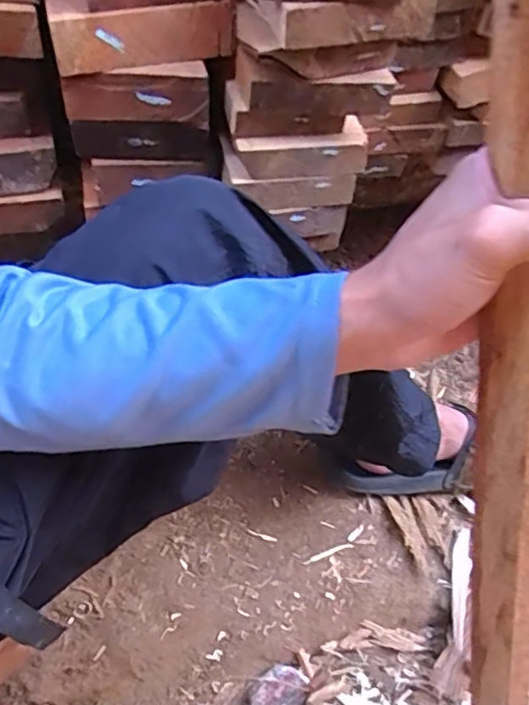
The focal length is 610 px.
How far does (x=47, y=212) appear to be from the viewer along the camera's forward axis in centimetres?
62.8

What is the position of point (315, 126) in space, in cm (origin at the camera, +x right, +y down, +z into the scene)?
(4.2, -19.7, 57.6)

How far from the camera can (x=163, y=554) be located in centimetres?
67.7

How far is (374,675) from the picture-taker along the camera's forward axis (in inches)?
26.26

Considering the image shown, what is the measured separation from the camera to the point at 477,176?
0.286 metres

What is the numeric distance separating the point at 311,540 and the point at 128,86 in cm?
50.5

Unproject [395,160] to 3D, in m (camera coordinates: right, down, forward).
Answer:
(0.149, -0.218, 0.755)

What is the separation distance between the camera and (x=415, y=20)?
50.4cm

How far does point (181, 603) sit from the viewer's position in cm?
65.0

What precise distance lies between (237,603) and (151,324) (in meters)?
0.461

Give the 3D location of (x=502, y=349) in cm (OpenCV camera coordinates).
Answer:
(11.5, 0.2, 30.9)

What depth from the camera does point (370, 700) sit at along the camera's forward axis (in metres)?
0.655

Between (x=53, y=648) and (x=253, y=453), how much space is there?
1.047 ft

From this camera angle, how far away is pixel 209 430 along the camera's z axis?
334 mm

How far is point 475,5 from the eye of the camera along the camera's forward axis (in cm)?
65.5
